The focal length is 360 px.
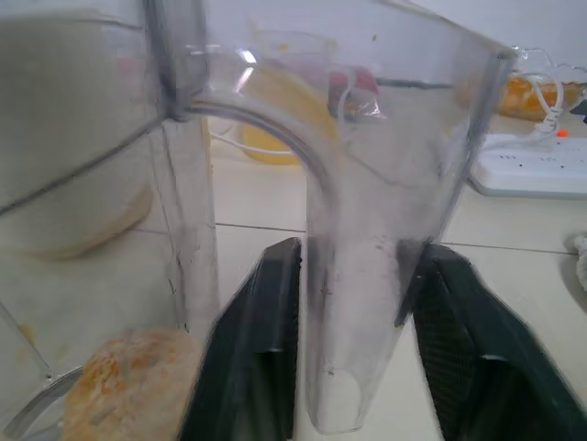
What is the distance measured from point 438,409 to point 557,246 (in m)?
0.286

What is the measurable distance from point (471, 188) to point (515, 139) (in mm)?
94

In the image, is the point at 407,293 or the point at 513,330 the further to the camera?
the point at 407,293

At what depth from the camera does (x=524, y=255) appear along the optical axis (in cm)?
28.0

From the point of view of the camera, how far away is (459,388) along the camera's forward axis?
0.211 ft

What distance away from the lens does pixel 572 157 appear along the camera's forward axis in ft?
1.231

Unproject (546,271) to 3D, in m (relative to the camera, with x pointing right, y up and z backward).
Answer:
(0.189, -0.037, -0.268)

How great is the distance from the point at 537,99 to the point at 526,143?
0.113 metres

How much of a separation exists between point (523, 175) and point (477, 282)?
0.327 metres

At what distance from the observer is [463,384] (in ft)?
0.206

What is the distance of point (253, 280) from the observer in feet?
0.239

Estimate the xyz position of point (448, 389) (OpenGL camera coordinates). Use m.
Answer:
(0.030, -0.031, -0.068)

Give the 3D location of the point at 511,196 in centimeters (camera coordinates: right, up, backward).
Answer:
(21.1, 2.4, -34.7)

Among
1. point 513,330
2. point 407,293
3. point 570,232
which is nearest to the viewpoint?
point 513,330

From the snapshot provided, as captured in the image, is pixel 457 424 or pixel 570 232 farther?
pixel 570 232

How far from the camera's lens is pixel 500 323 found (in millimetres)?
65

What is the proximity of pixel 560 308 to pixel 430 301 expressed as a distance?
229 millimetres

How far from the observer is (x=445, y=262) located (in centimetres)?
7.6

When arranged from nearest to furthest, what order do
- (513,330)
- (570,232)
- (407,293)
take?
(513,330) < (407,293) < (570,232)

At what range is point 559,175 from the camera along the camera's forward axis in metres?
0.345

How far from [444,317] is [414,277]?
19 millimetres

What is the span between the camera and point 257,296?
69mm

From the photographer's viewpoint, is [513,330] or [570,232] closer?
[513,330]
